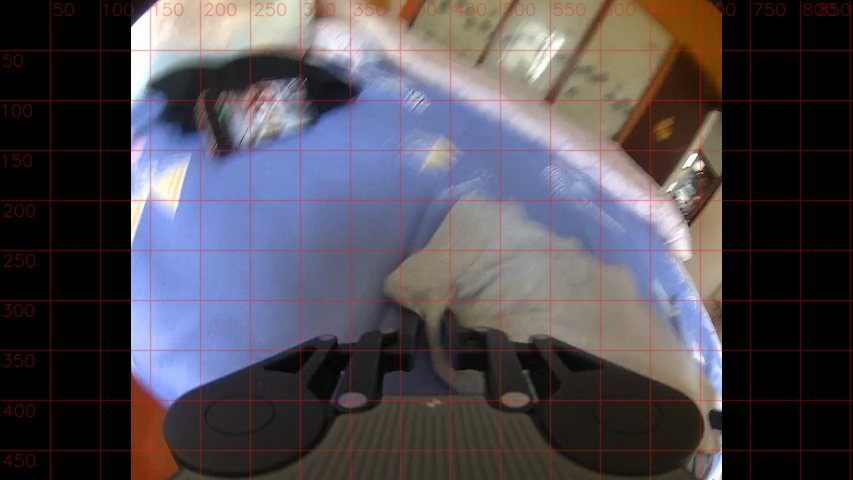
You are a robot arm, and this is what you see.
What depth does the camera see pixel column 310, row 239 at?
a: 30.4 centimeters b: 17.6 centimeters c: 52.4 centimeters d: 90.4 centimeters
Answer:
b
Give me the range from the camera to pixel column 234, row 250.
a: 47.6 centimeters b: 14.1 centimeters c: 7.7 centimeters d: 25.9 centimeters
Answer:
b
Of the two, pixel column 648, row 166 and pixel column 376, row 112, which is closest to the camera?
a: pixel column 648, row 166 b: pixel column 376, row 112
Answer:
b
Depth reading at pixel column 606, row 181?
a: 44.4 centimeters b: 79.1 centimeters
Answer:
b
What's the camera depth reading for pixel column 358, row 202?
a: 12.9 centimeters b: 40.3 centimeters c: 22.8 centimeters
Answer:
c
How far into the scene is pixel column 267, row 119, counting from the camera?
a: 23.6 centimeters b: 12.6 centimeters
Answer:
a
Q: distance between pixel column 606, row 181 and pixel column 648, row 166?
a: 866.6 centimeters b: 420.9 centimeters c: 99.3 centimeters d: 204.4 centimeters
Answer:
d
